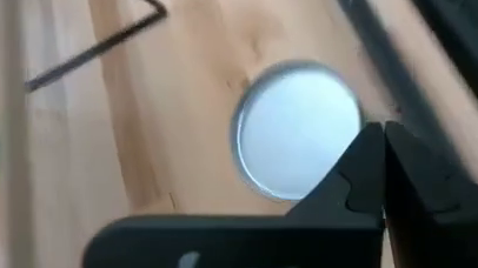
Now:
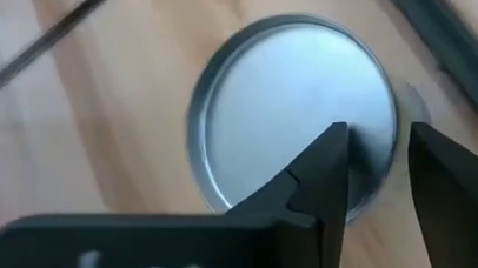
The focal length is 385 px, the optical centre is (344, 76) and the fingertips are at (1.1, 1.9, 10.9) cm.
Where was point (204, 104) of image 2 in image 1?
[238, 122]
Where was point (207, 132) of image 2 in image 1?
[241, 143]
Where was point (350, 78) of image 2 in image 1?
[338, 114]
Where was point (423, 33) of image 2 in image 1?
[389, 84]
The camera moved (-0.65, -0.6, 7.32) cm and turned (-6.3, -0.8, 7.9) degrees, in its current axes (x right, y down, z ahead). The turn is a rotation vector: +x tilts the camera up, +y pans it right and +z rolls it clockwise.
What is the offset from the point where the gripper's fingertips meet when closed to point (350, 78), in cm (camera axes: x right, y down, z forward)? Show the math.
In image 1: (338, 114)
Lens distortion: small
With the camera's turn undone = (338, 114) rotated by (6.3, 0.8, -7.9) degrees = (346, 72)
Shift in y = 72 − 78 = -6 px, too small to triangulate
Depth by eye ≈ 11.2 cm
Right of the camera = (x − centre x) × depth ÷ focal length = (350 − 344) × 11.2 ÷ 385 = 0.2 cm
Down from the camera = (y − centre y) × depth ÷ focal length = (78 − 76) × 11.2 ÷ 385 = 0.1 cm
From the fingertips = (right, down, depth) − fingertips = (0.2, 0.1, 11.2) − (1.1, 1.9, 10.9) = (-0.9, -1.8, 0.3) cm
If I closed now, would that point be between the fingertips? maybe
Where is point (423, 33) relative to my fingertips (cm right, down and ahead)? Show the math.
In image 1: (389, 84)
Lens distortion: small
With the camera's turn undone = (389, 84) rotated by (6.3, 0.8, -7.9) degrees = (392, 35)
Shift in x = 392 − 423 = -31 px
Pixels from centre = 392 − 344 = 48 px
Depth = (focal length × move right − pixels from centre × move ahead) ÷ shift = (385 × (-0.65) − 48 × 7.32) ÷ (-31) = (-250.25 − 351.36) ÷ (-31) = -601.61 ÷ (-31) = 19.4 cm
Right of the camera = (x − centre x) × depth ÷ focal length = (423 − 344) × 19.4 ÷ 385 = 4.0 cm
Down from the camera = (y − centre y) × depth ÷ focal length = (33 − 76) × 19.4 ÷ 385 = -2.2 cm
From the fingertips = (right, down, depth) − fingertips = (4.0, -2.2, 19.4) − (1.1, 1.9, 10.9) = (2.9, -4.1, 8.5) cm
If I closed now, would that point be between the fingertips? no
